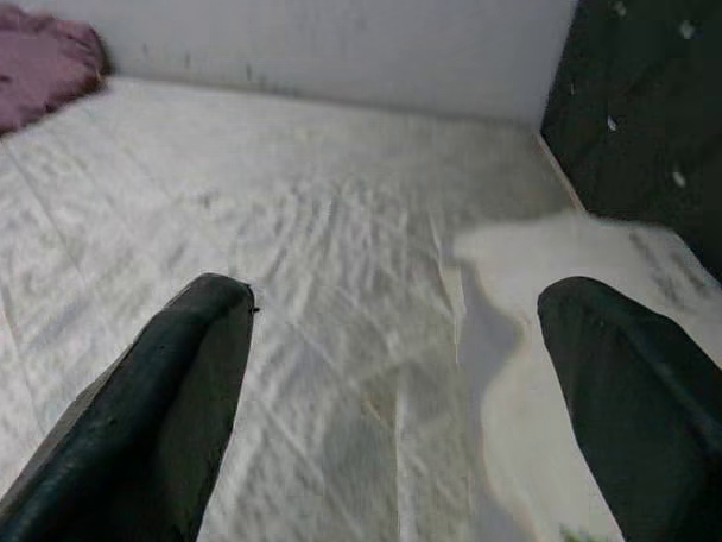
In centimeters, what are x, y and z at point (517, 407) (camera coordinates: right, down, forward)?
(13.6, 11.8, 42.5)

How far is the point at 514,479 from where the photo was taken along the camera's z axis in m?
0.39

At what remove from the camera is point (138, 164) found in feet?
3.22

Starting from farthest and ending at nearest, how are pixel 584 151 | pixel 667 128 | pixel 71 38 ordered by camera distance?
pixel 71 38 → pixel 584 151 → pixel 667 128

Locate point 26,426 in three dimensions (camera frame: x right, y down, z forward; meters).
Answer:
(-0.341, 0.158, 0.497)

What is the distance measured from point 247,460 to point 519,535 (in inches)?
10.48

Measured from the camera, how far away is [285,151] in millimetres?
1099

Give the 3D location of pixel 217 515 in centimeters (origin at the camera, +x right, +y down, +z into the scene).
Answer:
(-13.1, 22.2, 44.5)

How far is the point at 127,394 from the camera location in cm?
6.2

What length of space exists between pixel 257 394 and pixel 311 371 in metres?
0.07

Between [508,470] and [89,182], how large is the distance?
2.873 feet

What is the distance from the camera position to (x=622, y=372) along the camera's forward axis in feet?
0.25

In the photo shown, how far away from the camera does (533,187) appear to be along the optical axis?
1.05 m

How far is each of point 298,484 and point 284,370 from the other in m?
0.15

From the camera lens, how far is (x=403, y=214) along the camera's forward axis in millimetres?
915

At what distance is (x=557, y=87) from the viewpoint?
1.25 metres

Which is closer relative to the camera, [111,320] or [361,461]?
[361,461]

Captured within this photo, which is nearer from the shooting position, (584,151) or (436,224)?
(436,224)

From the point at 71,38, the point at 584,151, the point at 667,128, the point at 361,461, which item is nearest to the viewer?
the point at 361,461

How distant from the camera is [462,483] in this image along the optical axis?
502mm

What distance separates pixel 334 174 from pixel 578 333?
3.160 ft

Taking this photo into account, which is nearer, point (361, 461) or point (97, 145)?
point (361, 461)

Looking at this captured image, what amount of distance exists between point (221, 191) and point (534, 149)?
78.9 cm
